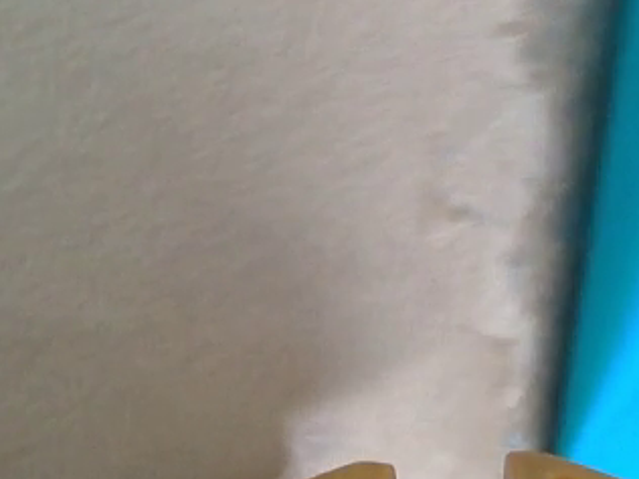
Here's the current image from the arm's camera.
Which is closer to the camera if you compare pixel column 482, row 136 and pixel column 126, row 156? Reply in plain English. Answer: Pixel column 126, row 156.
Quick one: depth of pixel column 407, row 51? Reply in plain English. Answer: It's roughly 9.7 centimetres from the lens.
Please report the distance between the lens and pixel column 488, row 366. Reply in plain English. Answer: I'd say 11.9 centimetres.
